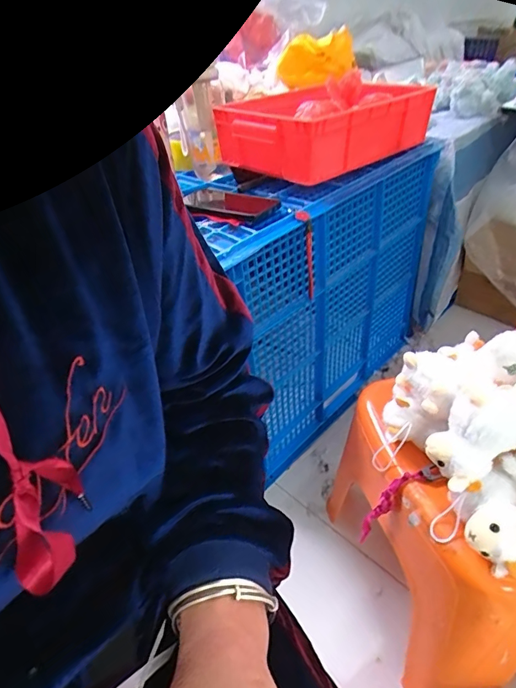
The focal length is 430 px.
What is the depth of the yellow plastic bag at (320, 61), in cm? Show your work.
Opposite edges: (276, 69), (354, 54)
Physical span ≈ 20.3 cm
Apparent span = √((354 - 276)² + (69 - 54)²) = 79 px
Distance from the camera = focal length × physical span / apparent span = 430 × 20.3 / 79 = 110.5 cm
